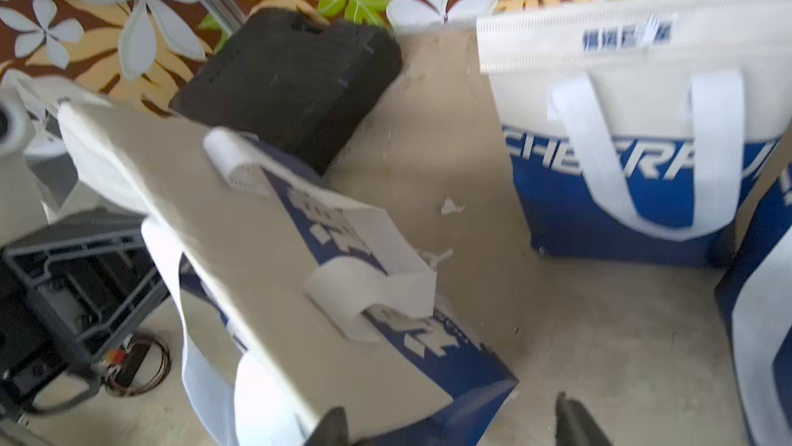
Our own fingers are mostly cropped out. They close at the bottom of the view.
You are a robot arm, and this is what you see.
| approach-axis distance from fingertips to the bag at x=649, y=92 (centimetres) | 20.5 |
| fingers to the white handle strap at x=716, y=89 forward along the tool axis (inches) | 7.0 |
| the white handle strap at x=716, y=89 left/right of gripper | right |
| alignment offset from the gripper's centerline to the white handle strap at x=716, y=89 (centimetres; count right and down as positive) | (14.9, -2.6) |
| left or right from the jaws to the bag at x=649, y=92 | right |
